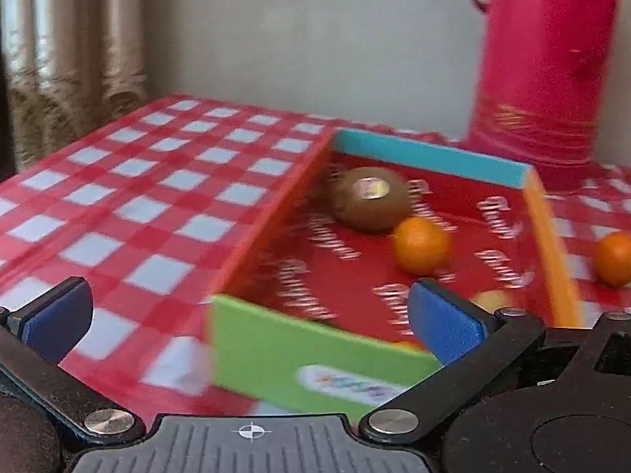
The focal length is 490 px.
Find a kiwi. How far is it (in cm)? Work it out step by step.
Position in the image: (368, 198)
Endpoints: (332, 199), (409, 199)
Size in the image = 409 - 332 = 77 px
True size ≈ 5.8 cm
Depth = focal length × true size / size in the image = 490 × 5.8 / 77 = 36.9 cm
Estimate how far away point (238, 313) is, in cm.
19.2
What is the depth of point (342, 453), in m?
0.055
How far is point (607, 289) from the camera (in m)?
0.284
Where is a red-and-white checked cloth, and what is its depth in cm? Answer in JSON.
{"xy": [142, 210], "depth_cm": 37.7}
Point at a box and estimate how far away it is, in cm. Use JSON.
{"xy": [308, 306], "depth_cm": 27.7}
